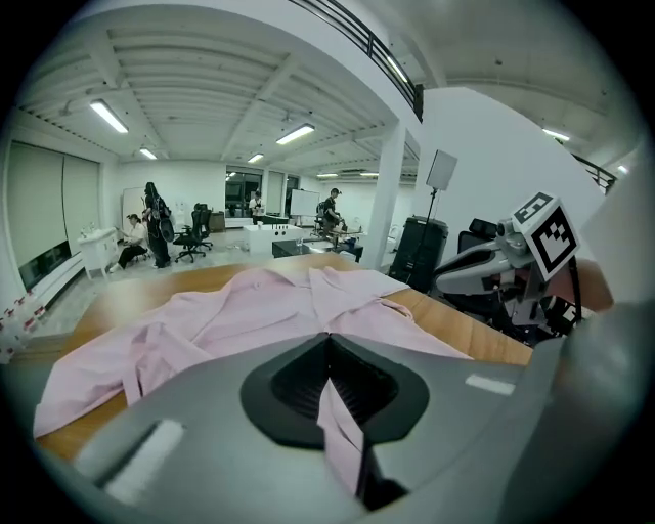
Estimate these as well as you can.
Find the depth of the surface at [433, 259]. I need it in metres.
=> I'd estimate 1.785 metres.
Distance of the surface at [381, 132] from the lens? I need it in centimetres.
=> It's roughly 224.0 centimetres from the lens.
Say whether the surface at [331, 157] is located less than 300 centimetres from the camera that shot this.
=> no
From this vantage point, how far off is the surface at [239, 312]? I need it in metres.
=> It's 0.317 metres away.
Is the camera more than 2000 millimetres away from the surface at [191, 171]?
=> yes
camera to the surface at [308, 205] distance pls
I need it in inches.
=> Depth: 212.6 inches.
